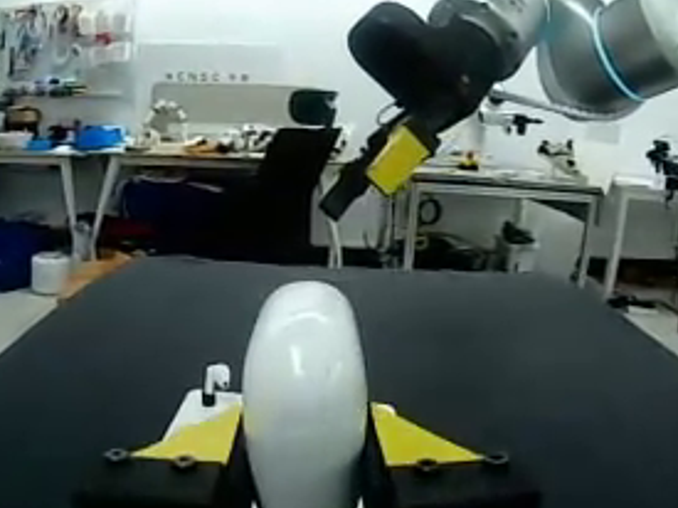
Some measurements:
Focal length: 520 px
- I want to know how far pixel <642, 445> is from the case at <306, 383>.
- roughly 0.381m
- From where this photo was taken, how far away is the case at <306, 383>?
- 0.087m, roughly.
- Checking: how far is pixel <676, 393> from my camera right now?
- I'd estimate 0.417m.
